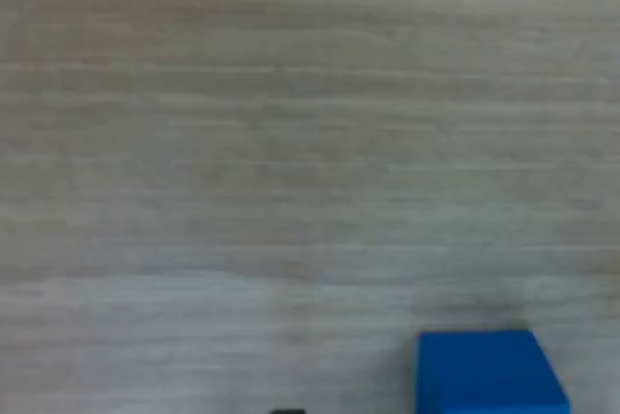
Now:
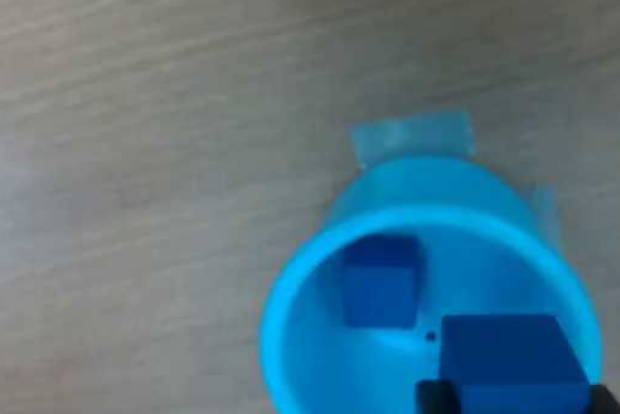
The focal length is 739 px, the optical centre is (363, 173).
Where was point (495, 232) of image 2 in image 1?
out of view
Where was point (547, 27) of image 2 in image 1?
out of view
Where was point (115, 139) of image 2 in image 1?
out of view
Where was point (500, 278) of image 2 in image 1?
out of view
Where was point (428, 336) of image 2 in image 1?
out of view
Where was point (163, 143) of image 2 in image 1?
out of view
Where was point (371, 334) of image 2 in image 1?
out of view
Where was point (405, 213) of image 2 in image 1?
out of view
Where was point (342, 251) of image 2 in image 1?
out of view
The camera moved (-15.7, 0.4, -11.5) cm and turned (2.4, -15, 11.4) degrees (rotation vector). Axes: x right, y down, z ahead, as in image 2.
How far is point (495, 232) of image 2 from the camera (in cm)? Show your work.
Match in image 1: out of view, so can't triangulate
Estimated depth ≈ 20.0 cm
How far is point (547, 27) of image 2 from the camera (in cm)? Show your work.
Match in image 1: out of view, so can't triangulate
Estimated depth ≈ 25.6 cm
